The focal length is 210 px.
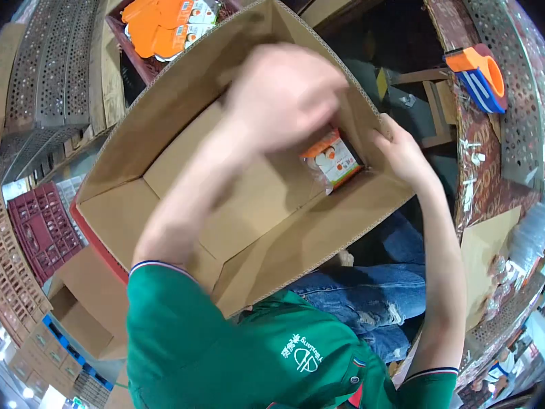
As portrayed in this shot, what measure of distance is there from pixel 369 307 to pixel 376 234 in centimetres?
22.1

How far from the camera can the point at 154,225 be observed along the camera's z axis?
229 millimetres

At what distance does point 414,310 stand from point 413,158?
1.150 feet

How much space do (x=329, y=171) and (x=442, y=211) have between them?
28.2 centimetres

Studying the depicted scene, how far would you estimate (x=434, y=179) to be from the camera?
23.3cm

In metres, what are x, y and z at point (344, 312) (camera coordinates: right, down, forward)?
(0.148, 0.218, 0.369)

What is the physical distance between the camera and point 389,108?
25.75 inches

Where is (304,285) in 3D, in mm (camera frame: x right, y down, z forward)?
(71, 178, 438)

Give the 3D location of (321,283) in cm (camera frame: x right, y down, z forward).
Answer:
(10.9, 17.4, 43.6)

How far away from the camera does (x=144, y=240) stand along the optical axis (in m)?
0.233

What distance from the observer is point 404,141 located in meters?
0.249

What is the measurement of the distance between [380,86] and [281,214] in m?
0.602

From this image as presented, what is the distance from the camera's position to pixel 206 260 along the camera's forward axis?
56.3cm

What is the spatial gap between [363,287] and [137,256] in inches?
17.00

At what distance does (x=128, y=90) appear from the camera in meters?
0.620

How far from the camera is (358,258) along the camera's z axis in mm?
534

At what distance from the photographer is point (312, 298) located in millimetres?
408
